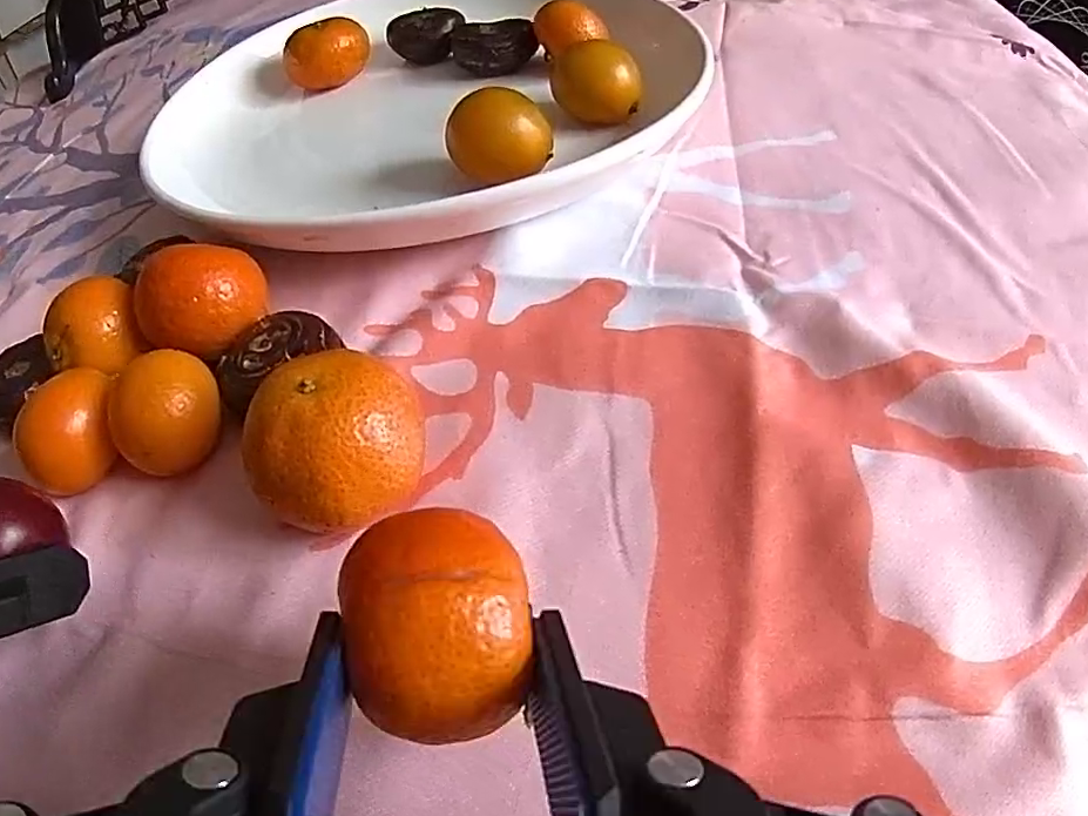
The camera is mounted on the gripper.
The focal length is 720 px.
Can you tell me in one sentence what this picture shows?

A gripper holds an orange citrus fruit above a pink patterned tablecloth, with more round fruits and some dark brown objects nearby and in a white oval dish.

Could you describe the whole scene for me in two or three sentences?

A table is covered with a pink cloth printed with a reddish deer and dark tree branches. A white oval dish at the back holds orange and yellowish round fruits along with dark, wrinkled-looking pieces, and a similar mix is grouped on the cloth to the left. In the foreground, a black gripper is holding an orange citrus fruit between its jaws.

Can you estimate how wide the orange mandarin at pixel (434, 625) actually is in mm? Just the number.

29

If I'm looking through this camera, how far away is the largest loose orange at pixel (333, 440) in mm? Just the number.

160

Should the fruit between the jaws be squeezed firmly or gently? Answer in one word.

Gently

